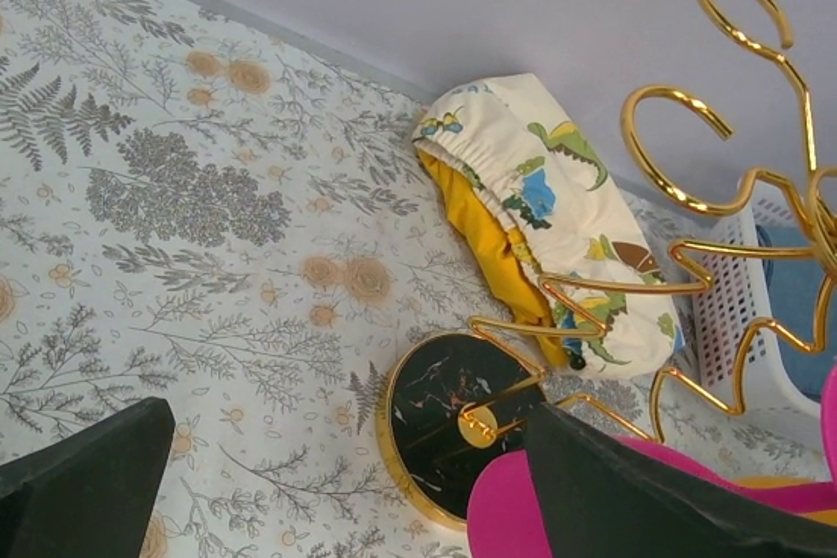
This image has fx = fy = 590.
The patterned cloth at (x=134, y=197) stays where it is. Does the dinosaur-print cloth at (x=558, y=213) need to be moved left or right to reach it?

Left.

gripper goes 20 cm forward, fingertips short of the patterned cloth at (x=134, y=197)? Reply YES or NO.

YES.

